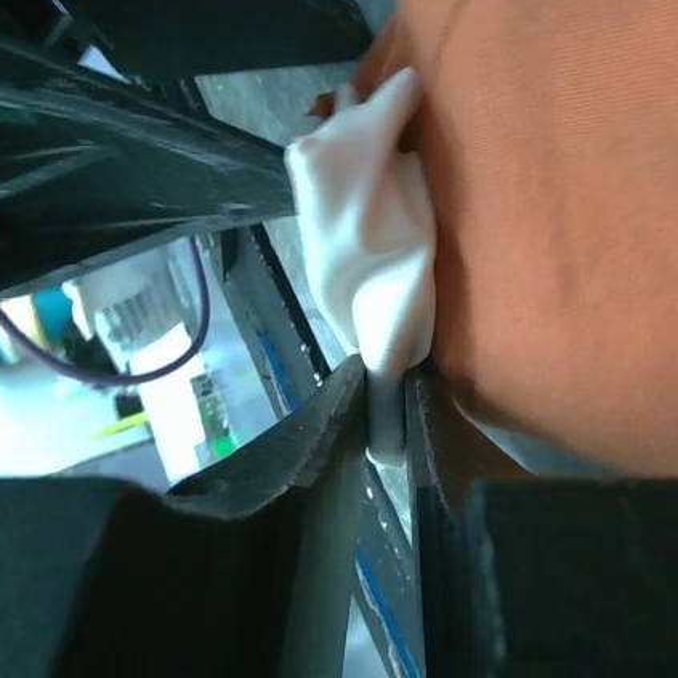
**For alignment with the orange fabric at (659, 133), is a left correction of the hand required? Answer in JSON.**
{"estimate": false}

